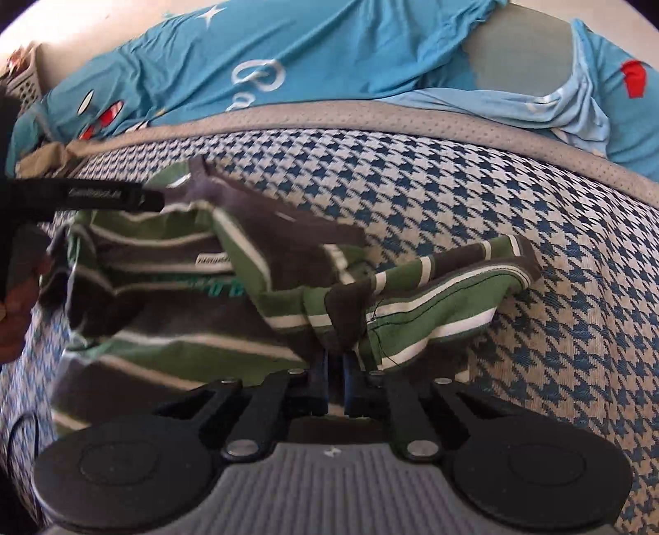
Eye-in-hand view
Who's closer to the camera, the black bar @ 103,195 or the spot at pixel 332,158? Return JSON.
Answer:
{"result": "black bar @ 103,195"}
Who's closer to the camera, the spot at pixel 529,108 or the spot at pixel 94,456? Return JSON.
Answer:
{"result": "spot at pixel 94,456"}
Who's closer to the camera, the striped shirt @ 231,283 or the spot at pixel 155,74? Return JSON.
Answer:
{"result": "striped shirt @ 231,283"}
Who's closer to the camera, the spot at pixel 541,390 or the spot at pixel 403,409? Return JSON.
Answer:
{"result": "spot at pixel 403,409"}
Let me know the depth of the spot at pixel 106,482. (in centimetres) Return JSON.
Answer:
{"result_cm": 3.6}
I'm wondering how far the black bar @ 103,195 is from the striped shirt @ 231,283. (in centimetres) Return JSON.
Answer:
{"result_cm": 10.4}
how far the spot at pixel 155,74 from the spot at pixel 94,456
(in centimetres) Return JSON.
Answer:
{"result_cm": 50.3}
